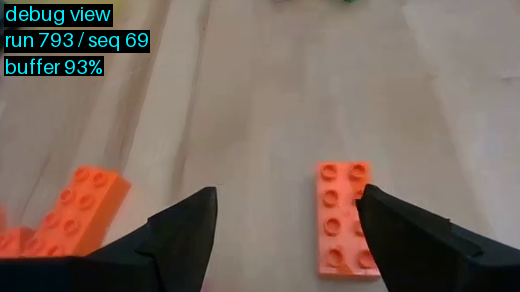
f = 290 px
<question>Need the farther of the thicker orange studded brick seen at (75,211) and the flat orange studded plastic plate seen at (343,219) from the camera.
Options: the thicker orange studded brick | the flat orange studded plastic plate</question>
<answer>the thicker orange studded brick</answer>
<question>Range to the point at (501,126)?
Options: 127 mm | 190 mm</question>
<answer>190 mm</answer>
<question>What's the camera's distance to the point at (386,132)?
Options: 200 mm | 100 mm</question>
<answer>200 mm</answer>
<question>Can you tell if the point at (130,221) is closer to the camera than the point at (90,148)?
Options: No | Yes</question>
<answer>Yes</answer>
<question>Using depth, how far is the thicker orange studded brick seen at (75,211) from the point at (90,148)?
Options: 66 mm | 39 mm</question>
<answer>66 mm</answer>
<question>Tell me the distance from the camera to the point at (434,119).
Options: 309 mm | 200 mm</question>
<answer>200 mm</answer>
